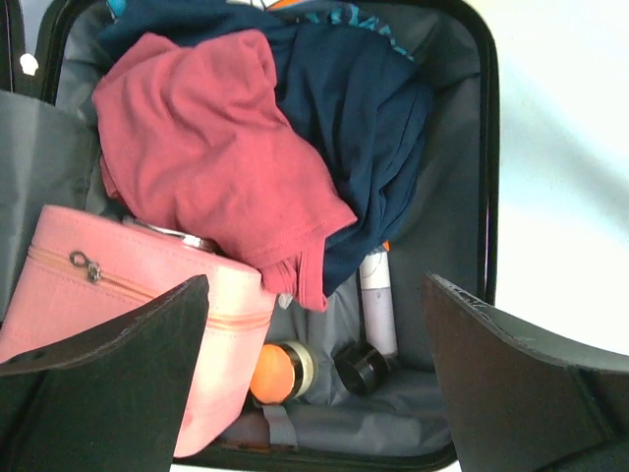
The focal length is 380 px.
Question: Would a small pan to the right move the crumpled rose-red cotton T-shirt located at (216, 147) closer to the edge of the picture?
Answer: Yes

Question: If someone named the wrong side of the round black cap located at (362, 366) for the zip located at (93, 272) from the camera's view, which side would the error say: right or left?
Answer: Right

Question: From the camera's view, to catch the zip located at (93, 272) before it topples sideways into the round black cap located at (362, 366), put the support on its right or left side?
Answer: Right

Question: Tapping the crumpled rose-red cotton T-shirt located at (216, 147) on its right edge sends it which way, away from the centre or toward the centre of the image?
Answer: Away from the centre

